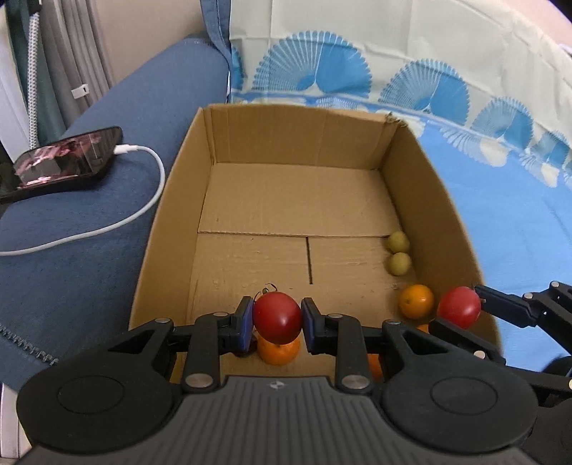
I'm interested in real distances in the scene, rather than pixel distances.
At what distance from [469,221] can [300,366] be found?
386mm

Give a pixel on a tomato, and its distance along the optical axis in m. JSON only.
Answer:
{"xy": [277, 317], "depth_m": 0.126}

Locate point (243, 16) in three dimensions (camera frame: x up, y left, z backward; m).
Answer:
(0.480, 0.077, -0.422)

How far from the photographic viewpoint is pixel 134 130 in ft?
0.824

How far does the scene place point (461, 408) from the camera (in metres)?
0.041

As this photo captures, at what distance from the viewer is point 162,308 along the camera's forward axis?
0.203 m

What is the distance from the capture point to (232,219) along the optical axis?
1.096 feet

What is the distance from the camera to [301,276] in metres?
0.299

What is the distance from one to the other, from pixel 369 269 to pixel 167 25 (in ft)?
2.806

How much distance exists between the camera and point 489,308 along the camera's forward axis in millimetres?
140

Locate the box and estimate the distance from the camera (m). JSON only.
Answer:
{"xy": [443, 200], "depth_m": 0.246}

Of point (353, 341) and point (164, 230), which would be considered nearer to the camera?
point (353, 341)

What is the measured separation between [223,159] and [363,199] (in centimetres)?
21.6

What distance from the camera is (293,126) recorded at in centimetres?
34.3

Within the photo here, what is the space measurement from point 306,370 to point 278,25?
0.619 metres

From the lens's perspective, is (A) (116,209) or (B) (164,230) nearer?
(A) (116,209)

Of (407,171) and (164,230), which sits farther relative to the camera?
(407,171)

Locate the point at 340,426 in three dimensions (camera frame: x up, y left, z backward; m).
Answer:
(-0.039, -0.013, -0.045)

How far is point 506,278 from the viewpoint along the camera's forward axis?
0.321m
